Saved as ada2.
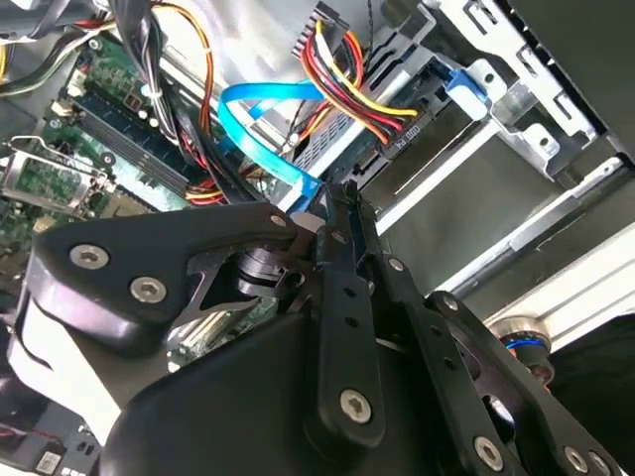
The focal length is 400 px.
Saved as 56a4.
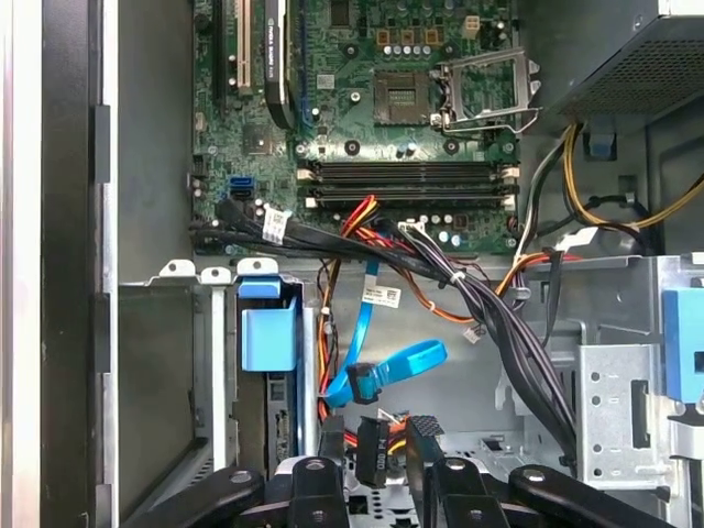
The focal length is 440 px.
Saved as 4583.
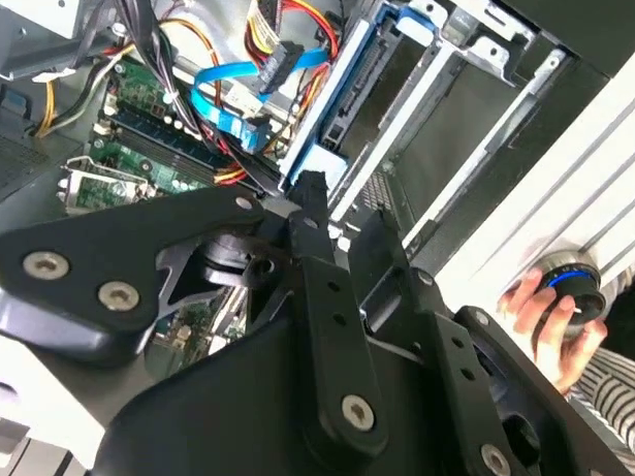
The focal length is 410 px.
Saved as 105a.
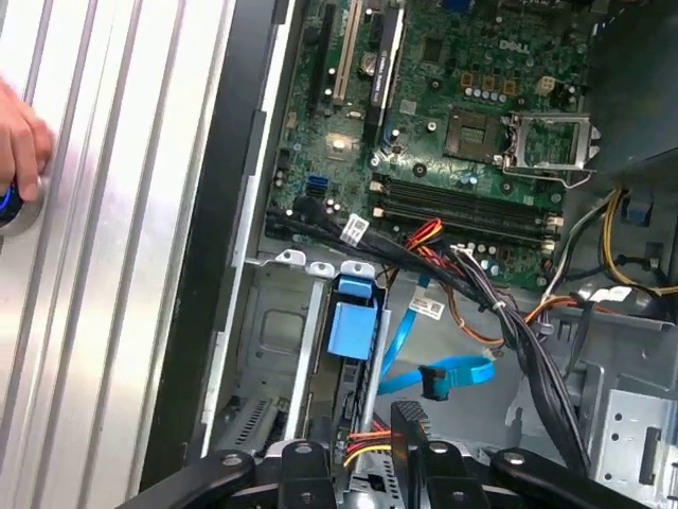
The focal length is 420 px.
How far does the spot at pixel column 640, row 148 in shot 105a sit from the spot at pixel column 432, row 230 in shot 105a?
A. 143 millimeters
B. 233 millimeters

A

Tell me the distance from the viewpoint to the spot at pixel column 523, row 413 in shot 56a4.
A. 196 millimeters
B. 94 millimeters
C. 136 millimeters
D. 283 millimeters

D

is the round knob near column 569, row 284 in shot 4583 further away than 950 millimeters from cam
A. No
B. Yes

A

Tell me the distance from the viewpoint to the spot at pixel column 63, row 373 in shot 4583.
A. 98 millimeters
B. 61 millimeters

B

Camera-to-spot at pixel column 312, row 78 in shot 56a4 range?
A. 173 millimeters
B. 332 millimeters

B

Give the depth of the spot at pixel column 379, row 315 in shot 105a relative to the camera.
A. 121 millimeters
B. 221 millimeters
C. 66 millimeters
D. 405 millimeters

B

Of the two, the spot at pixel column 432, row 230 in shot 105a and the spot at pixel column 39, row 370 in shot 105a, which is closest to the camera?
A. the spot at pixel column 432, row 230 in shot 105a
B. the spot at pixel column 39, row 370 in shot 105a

B

